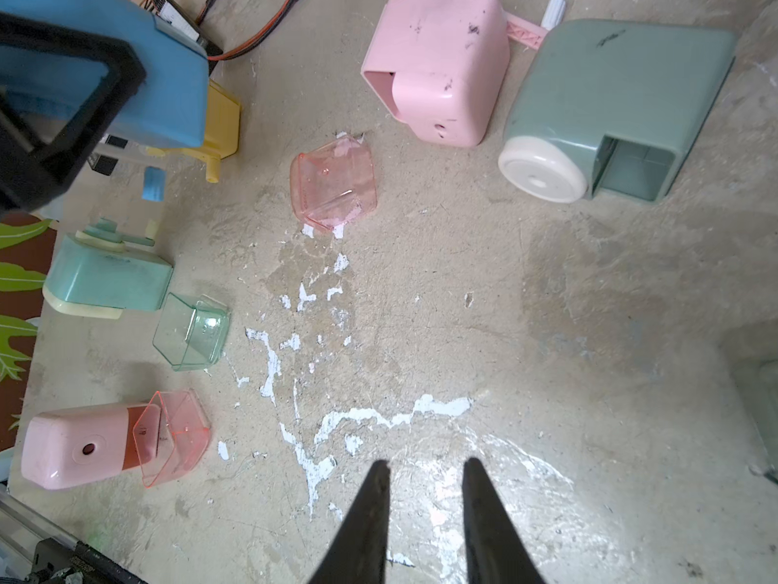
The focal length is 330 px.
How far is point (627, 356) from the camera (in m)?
0.174
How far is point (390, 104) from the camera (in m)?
0.242
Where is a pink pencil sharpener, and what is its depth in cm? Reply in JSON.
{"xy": [436, 62], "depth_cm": 18.5}
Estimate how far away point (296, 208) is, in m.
0.264
